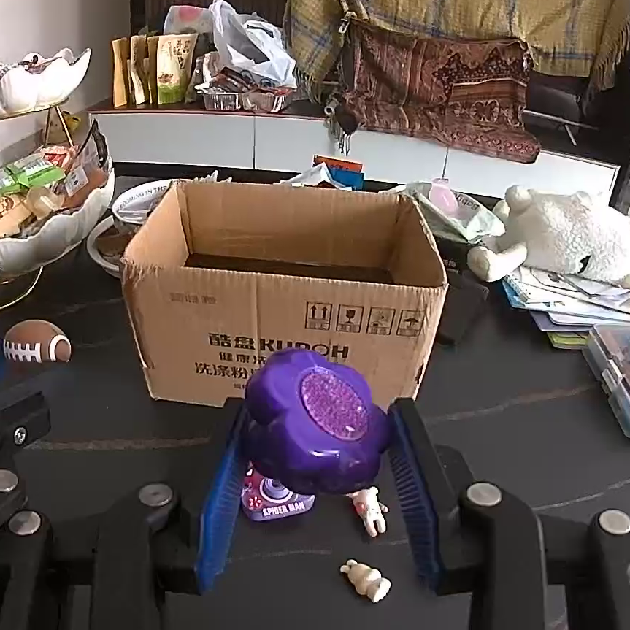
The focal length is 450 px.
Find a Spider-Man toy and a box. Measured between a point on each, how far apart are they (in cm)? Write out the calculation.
Spider-Man toy: at (274, 498), depth ≈ 29.7 cm
Box: at (284, 316), depth ≈ 31.2 cm
Offset across the image ≈ 13.2 cm
Depth offset = 31.2 − 29.7 = 1.5 cm
Straight-line distance = √(offset across the image² + depth offset²) = √(13.2² + 1.5²) = 13.3 cm
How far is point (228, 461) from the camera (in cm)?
9.0
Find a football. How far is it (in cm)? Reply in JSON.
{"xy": [39, 342], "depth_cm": 13.1}
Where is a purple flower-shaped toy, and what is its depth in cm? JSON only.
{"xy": [313, 426], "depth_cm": 9.7}
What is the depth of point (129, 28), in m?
3.195
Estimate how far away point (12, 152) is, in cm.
216.1
